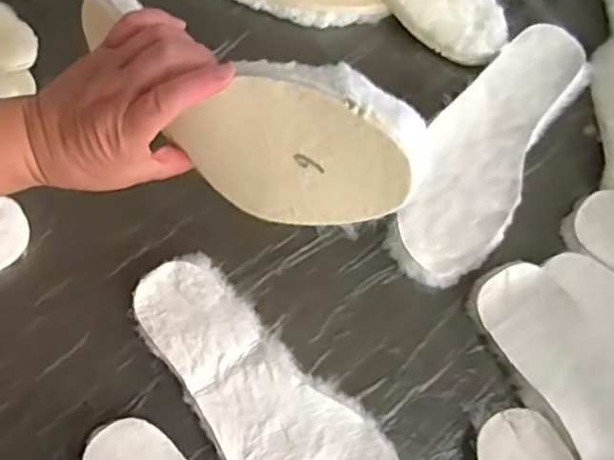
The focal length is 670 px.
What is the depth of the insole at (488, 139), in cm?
57.7
